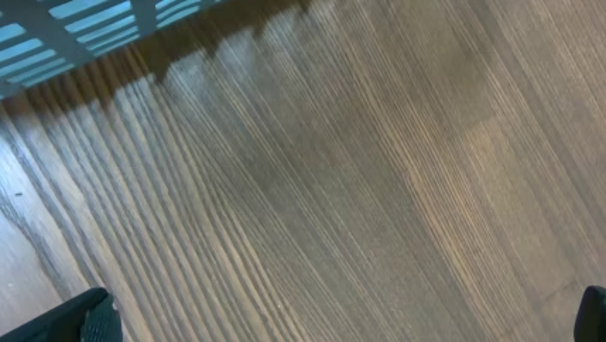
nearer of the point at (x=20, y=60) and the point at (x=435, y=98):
The point at (x=20, y=60).
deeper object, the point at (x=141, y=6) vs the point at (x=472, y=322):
The point at (x=472, y=322).
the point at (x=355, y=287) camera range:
13 inches.
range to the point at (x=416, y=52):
14 inches.
